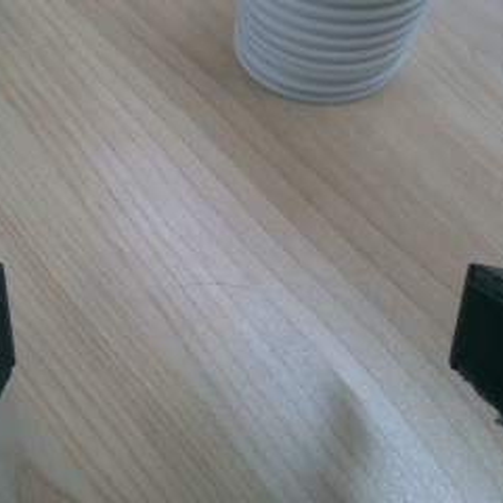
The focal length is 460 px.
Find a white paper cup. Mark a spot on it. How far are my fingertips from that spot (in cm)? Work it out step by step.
Where the fingertips would meet: pixel (225, 286), depth ≈ 11.2 cm
White paper cup: pixel (321, 49), depth ≈ 16.2 cm
Forward = object depth - fingertip depth = 16.2 - 11.2 = 5.0 cm
Right of the fingertips ≈ 3.9 cm
Down from the fingertips ≈ -8.1 cm
Distance = √(forward² + right² + down²) = √(5.0² + 3.9² + (-8.1)²) = 10.3 cm
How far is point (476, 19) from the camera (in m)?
0.207
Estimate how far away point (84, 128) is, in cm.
18.1
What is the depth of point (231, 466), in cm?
12.3
